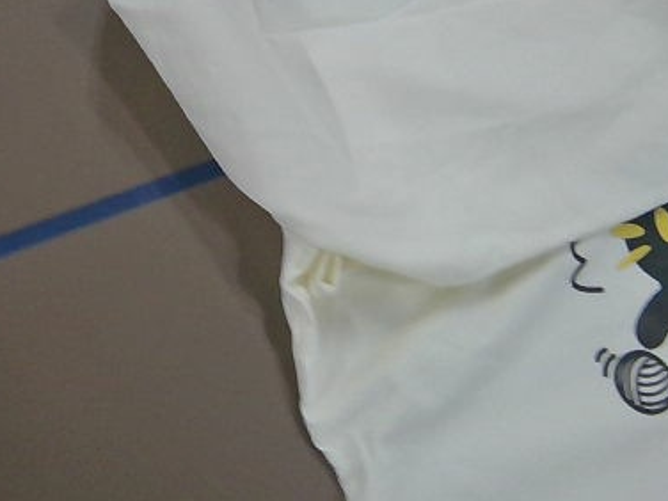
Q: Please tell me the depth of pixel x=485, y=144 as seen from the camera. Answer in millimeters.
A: 415 mm
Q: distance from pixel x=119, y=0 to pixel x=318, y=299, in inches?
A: 6.9 in
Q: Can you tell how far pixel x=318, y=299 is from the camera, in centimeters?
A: 37.4 cm
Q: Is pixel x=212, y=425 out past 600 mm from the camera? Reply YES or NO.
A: NO
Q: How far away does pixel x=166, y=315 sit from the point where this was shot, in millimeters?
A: 368 mm
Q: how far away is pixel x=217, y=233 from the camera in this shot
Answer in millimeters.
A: 381 mm
